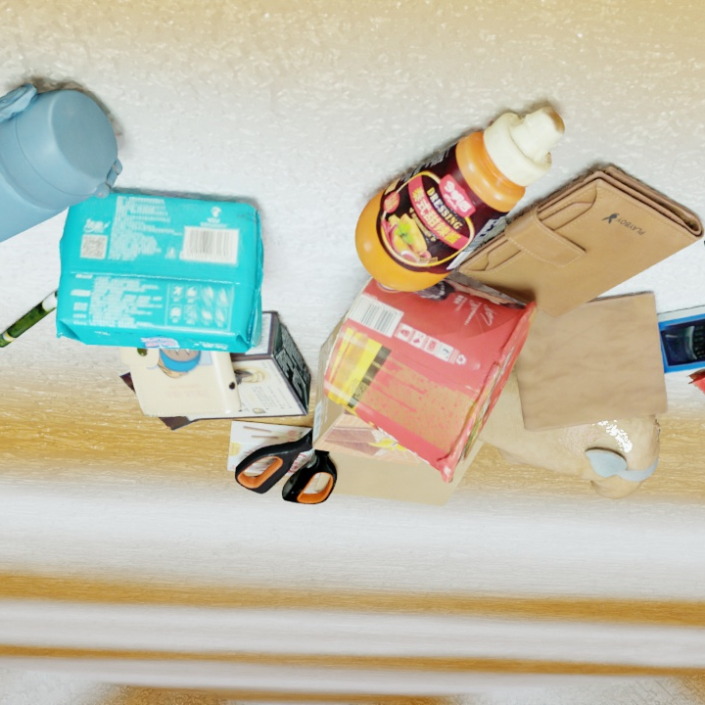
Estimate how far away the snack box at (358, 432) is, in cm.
72.9
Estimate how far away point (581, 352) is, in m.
0.69
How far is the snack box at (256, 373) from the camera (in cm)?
75.1
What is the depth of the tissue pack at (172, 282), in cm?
57.8
